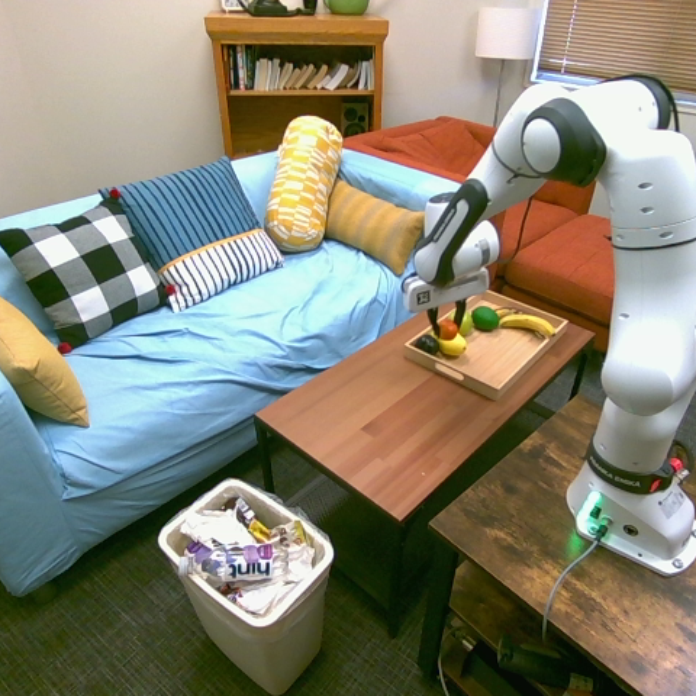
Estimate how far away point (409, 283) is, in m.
1.245
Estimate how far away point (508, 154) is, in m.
0.892
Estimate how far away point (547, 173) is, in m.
0.905
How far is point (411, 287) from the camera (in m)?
1.240
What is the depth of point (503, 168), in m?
0.914
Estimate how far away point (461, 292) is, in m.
1.289
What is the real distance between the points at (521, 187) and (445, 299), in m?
0.397
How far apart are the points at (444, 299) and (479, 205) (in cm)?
36.0
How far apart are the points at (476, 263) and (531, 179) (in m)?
0.222
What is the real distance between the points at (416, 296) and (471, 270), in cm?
18.1
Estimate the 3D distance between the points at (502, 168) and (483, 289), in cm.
41.9
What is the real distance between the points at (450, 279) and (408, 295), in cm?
18.6
